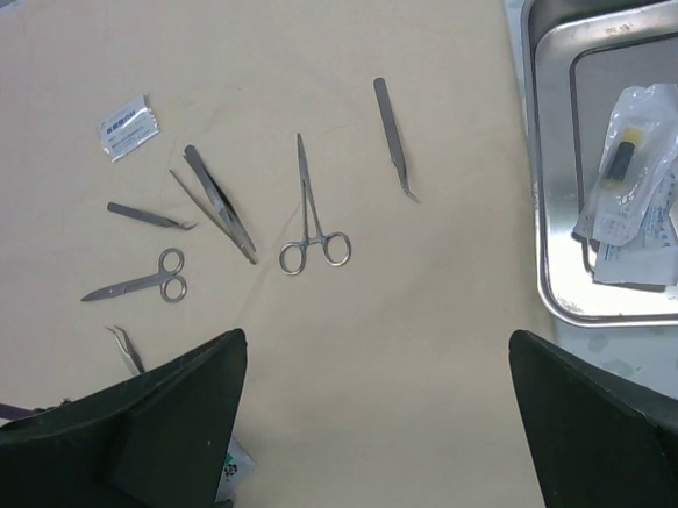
(1) The steel tray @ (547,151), relative to the gripper: left side or right side?
Solution: right
(2) How much lateral travel brings the tool tip in line with the small packet? (Unit: centimeters)
Solution: left 26.0
(3) Forward distance along the gripper's axis, fingertips to the steel tray? (Unit: centimeters) Digits only.
Solution: 21.1
(4) How far past the fingertips, in the pointing direction, is the small packet? (Unit: centimeters) Digits only.
Solution: 34.4
